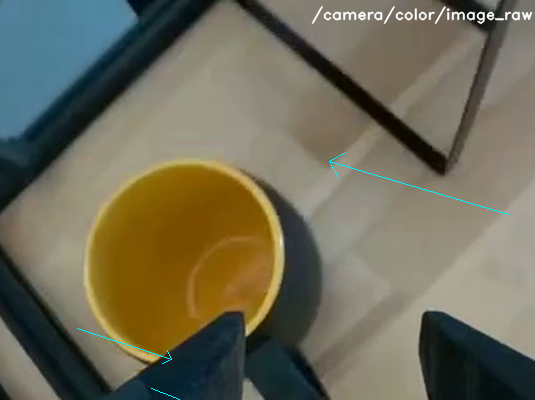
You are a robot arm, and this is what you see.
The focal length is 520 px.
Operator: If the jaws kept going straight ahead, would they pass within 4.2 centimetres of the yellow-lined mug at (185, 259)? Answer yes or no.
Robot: no
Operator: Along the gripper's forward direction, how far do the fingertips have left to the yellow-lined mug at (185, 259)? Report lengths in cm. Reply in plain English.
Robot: I'd say 17.3 centimetres.
